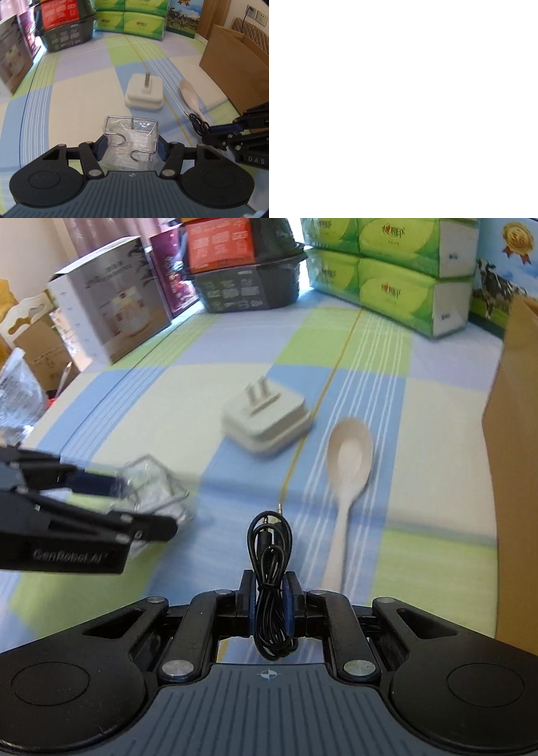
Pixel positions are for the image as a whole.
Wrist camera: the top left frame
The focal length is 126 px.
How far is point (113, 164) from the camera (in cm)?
13.1
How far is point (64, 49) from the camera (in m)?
0.33
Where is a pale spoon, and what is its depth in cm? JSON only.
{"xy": [189, 97], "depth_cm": 22.2}
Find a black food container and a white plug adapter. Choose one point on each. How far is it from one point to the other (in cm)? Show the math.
Black food container: at (67, 33), depth ≈ 28.1 cm
White plug adapter: at (144, 93), depth ≈ 19.3 cm
Offset in the image plane ≈ 28.1 cm
Depth offset = 28.1 − 19.3 = 8.8 cm
Total distance = √(offset in the image plane² + depth offset²) = √(28.1² + 8.8²) = 29.4 cm
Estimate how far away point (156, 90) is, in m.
0.20
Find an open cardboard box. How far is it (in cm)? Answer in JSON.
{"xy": [235, 70], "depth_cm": 19.2}
